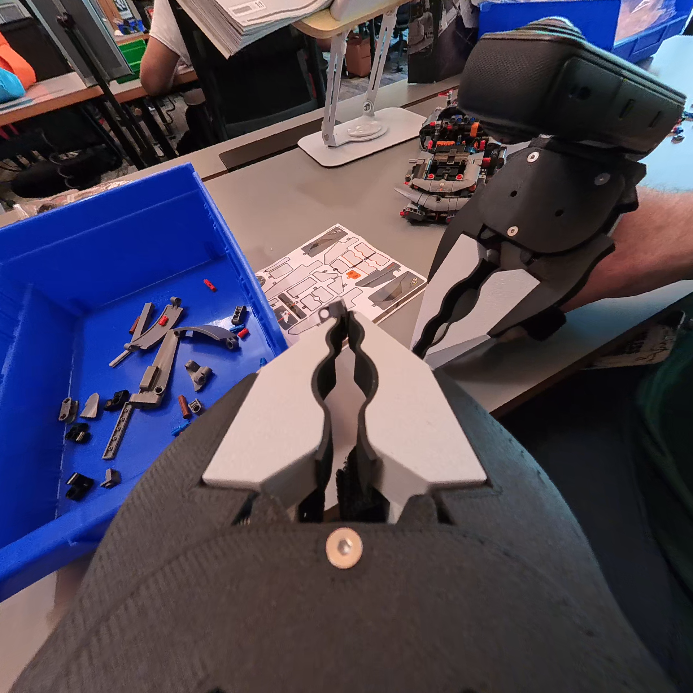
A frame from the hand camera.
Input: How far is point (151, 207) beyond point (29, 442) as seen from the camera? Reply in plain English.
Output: Relative to the camera, point (151, 207) is deeper than point (29, 442) by 9.2 cm.
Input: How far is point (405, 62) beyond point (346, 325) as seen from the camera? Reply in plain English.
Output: Relative to the camera, point (405, 62) is deeper than point (346, 325) by 318.9 cm.
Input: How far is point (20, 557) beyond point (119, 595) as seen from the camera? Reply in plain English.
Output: Relative to the camera, point (20, 557) is deeper than point (119, 595) by 9.5 cm.
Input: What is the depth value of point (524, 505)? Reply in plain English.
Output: The image puts point (524, 505) at a depth of 5.9 cm.
